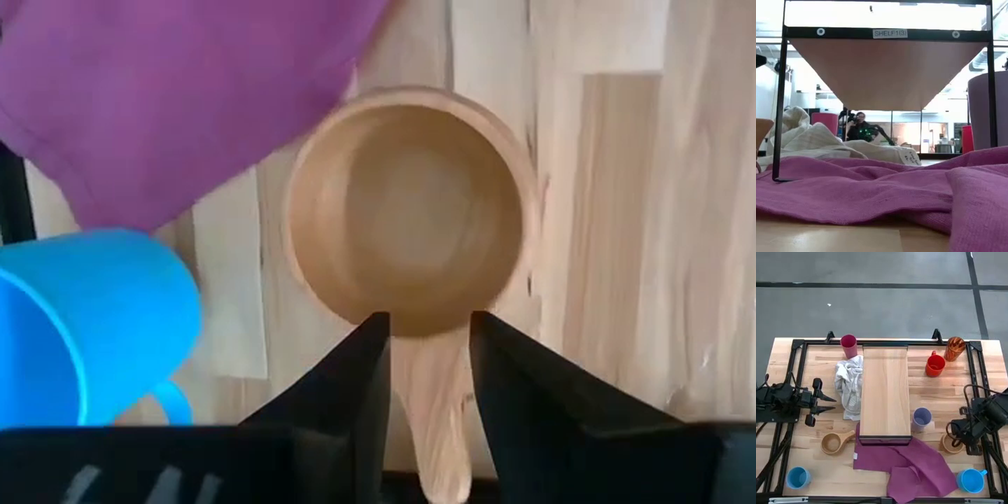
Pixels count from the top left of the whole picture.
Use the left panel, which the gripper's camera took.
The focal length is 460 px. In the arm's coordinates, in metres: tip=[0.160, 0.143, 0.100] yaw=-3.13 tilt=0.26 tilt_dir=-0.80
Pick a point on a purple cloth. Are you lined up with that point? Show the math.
Purple cloth: at (146, 97)
Where the gripper would land: (455, 258)
Error right in the picture ≈ -0.149 m
Error up in the picture ≈ 0.073 m
Picture right, in the arm's axes = (cos(yaw), sin(yaw)) = (cos(-3.13), sin(-3.13)) = (-1.000, -0.012)
Picture up, in the arm's axes = (-sin(yaw), cos(yaw)) = (0.012, -1.000)
Move = error right × picture right + error up × picture up = -0.149 × (-1.000, -0.012) + 0.073 × (0.012, -1.000) = (0.150, -0.071) m
Target = tip + move = (0.160, 0.143) + (0.150, -0.071) = (0.310, 0.072) m
Length of the move = √(0.150² + (-0.071)²) = 0.166 m
Lined up (within 0.02 m)? 0.166 ≥ 0.02, so no
